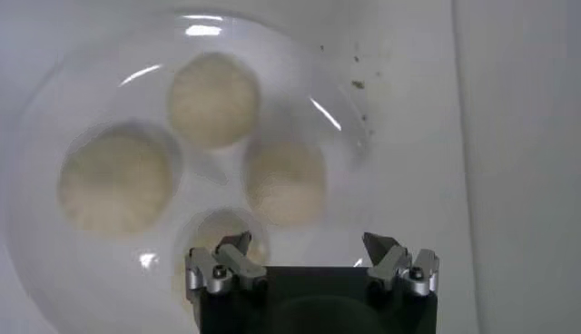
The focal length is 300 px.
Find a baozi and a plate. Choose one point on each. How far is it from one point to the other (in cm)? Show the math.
Baozi: pixel (215, 99), depth ~ 27.7 cm
Plate: pixel (54, 109), depth ~ 23.2 cm
Difference across the image ~ 11.6 cm
Depth difference = 27.7 - 23.2 = 4.5 cm
Total distance = sqrt(difference across the image**2 + depth difference**2) = sqrt(11.6**2 + 4.5**2) = 12.4 cm
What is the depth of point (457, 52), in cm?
36.4
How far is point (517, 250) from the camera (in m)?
0.367
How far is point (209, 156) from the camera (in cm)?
27.6
